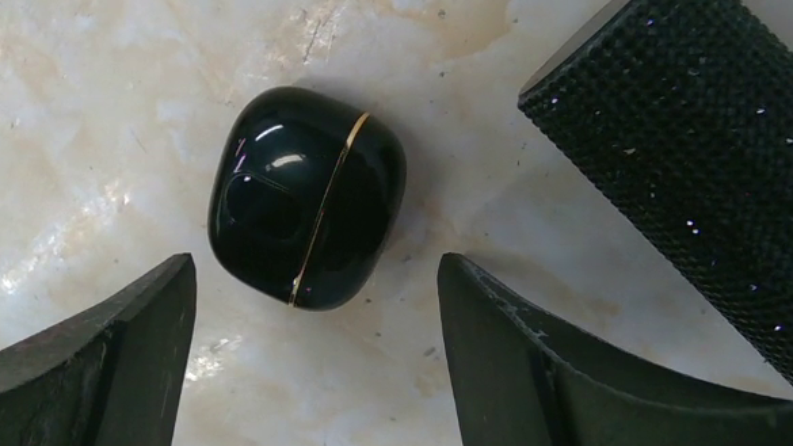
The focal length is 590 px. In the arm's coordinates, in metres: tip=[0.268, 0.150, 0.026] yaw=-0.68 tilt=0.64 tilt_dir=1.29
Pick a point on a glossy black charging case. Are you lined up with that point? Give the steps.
Glossy black charging case: at (309, 175)
Spot straight below the gripper: (316, 266)
Error right in the picture ≈ 0.001 m
Error up in the picture ≈ 0.027 m
Picture right, in the arm's axes = (cos(yaw), sin(yaw)) = (cos(-0.68), sin(-0.68)) = (0.778, -0.629)
Picture up, in the arm's axes = (-sin(yaw), cos(yaw)) = (0.629, 0.778)
Move = error right × picture right + error up × picture up = 0.001 × (0.778, -0.629) + 0.027 × (0.629, 0.778) = (0.018, 0.020) m
New position = tip + move = (0.268, 0.150) + (0.018, 0.020) = (0.286, 0.170) m
Length of the move = √(0.018² + 0.020²) = 0.027 m
Lined up (within 0.02 m)? 0.027 ≥ 0.02, so no
